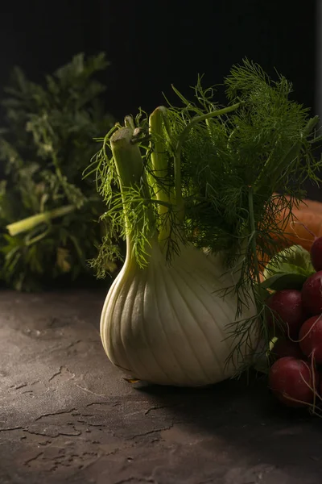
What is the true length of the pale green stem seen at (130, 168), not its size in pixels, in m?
Measured along its longest side, the pale green stem seen at (130, 168) is about 0.089 meters.
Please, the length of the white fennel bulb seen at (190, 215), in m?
The maximum extent of the white fennel bulb seen at (190, 215) is roughly 0.219 meters.
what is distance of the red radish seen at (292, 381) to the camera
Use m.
The red radish seen at (292, 381) appears at a camera distance of 0.661 meters.
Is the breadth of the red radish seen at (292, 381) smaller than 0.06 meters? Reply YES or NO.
YES
